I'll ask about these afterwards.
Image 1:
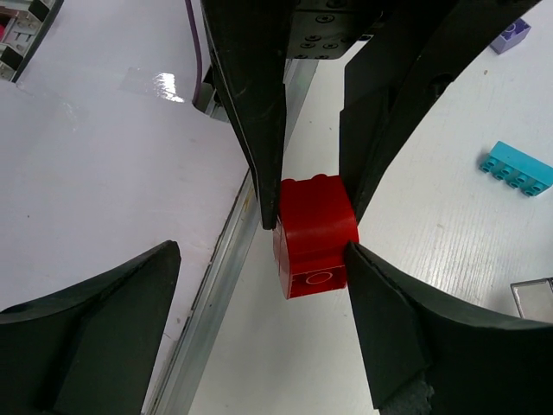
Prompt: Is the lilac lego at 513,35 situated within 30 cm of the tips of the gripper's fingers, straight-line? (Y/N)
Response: N

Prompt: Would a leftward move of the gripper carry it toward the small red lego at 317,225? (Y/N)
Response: N

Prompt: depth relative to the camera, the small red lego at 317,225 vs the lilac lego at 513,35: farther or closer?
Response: closer

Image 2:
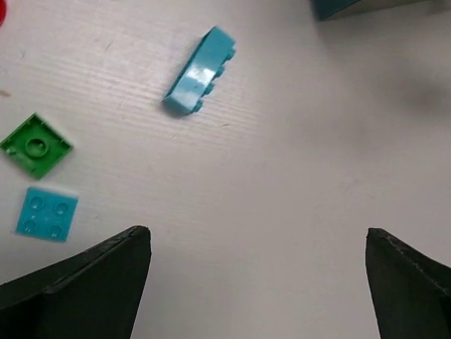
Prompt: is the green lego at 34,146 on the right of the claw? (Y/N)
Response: N

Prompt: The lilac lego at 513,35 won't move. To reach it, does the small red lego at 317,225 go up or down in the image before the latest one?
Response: up

